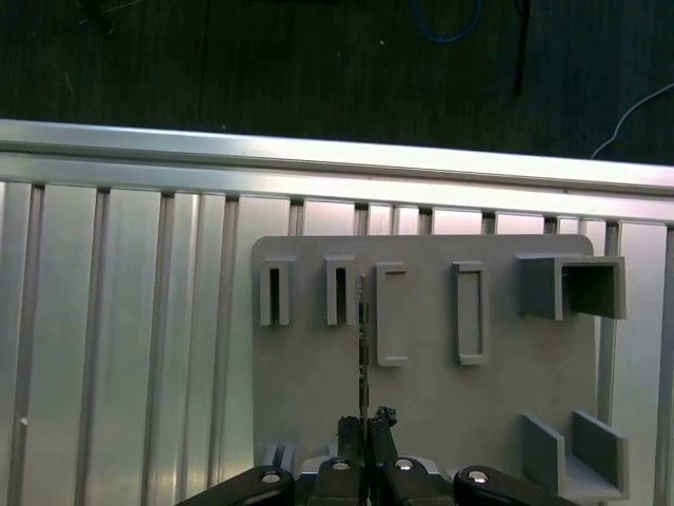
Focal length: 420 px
pixel (498, 456) depth (centimetres): 24.9
measured depth of pixel (76, 335) (centimetres): 24.9
sensor-to-pixel (197, 430) distance (centimetres): 25.1
depth reading for pixel (265, 27) (centimetres): 109.9
